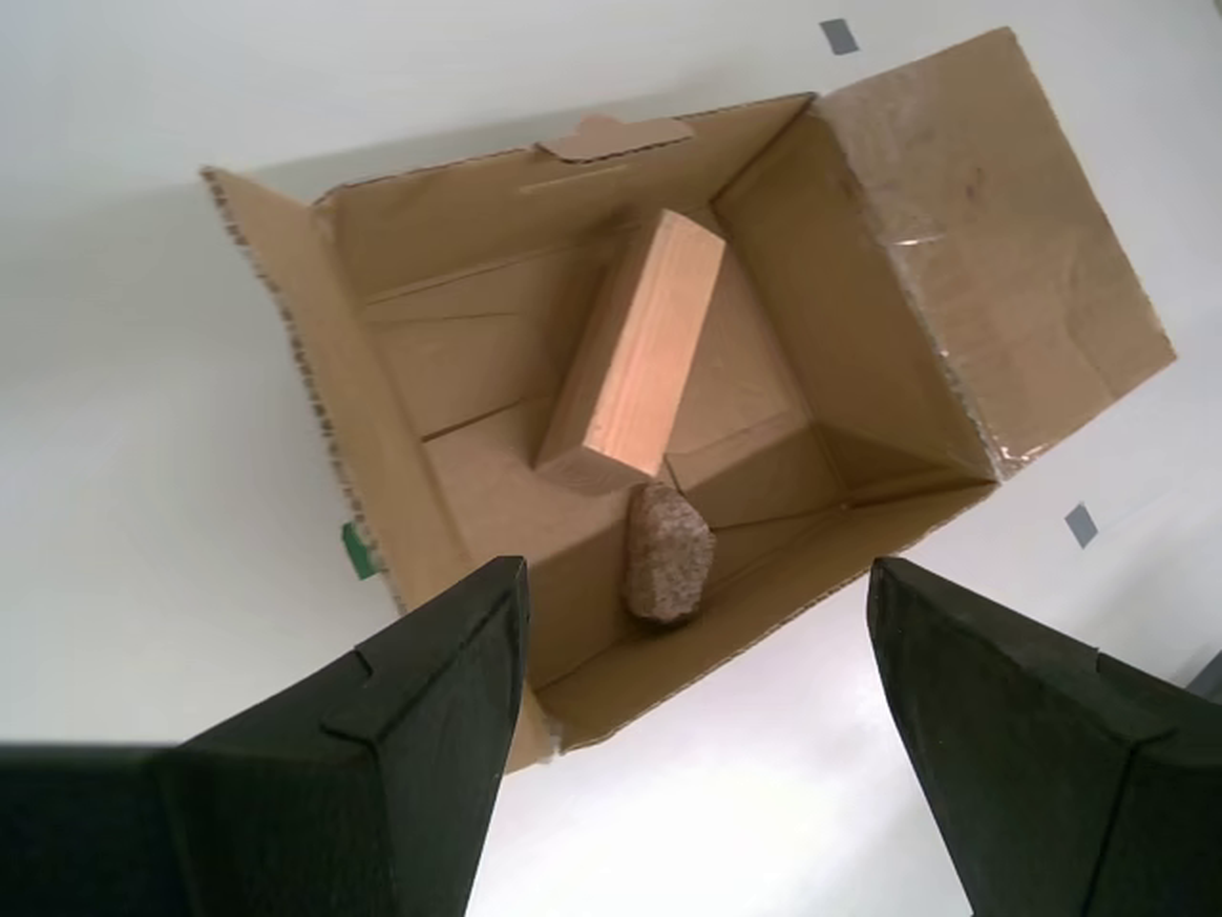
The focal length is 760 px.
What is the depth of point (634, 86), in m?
0.436
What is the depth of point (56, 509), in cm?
29.2
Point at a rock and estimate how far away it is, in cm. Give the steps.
Location: (673, 543)
Edge pixels: (665, 624), (674, 490)
Apparent span = √((674 − 665)² + (624 − 490)²) = 134 px
Actual span ≈ 6.4 cm
Depth = focal length × actual span / apparent span = 760 × 6.4 / 134 = 36.3 cm
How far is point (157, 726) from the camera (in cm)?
29.2
